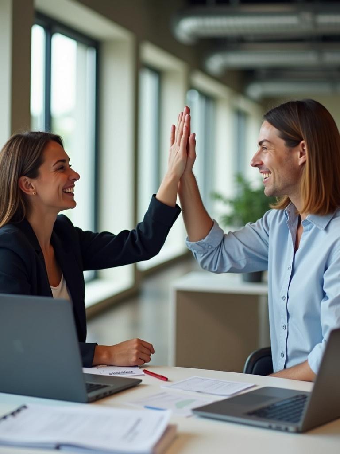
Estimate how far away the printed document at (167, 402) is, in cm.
160.4
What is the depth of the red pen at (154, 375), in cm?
184.7
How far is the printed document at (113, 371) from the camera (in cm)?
189.6
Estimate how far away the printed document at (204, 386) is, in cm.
174.9
